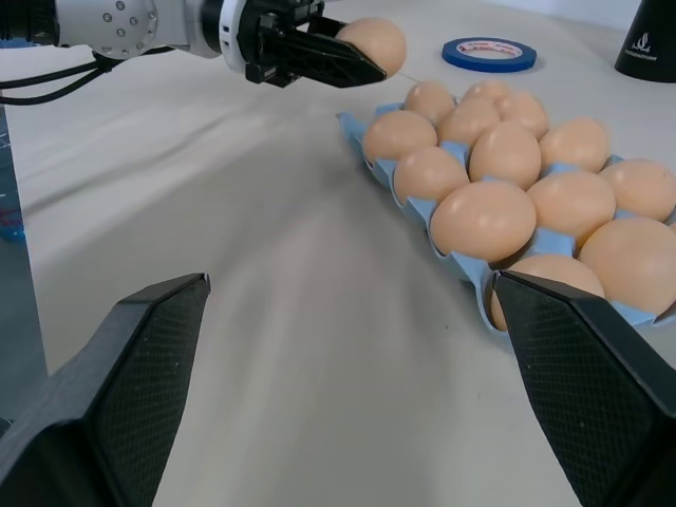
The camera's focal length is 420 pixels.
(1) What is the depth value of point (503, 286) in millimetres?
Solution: 102
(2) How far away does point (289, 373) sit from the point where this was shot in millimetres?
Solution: 187
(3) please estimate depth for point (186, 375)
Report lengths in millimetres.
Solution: 87
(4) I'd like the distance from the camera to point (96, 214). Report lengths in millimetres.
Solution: 285
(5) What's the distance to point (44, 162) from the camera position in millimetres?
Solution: 344
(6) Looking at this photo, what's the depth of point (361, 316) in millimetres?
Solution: 211
